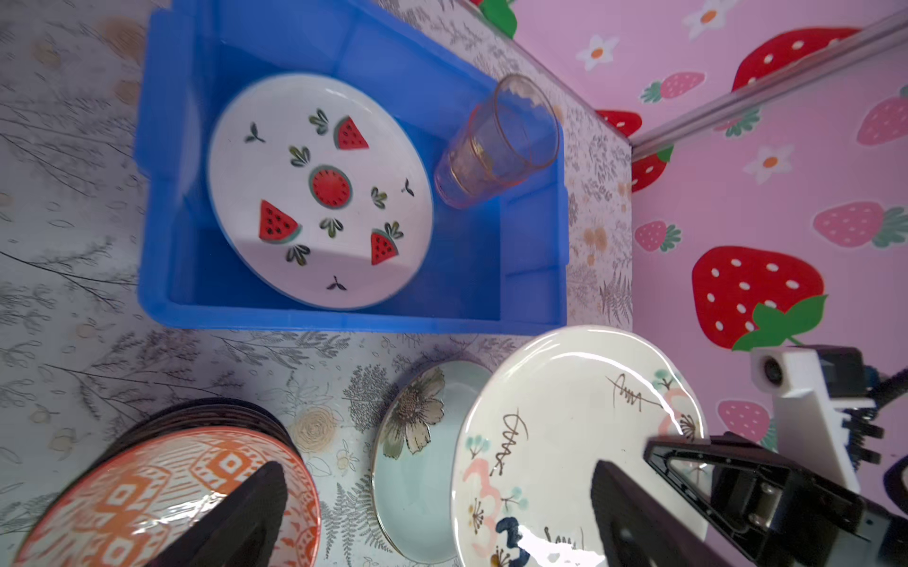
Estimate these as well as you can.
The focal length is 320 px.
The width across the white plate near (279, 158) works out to 19.9 centimeters.
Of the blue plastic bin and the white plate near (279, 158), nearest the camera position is the white plate.
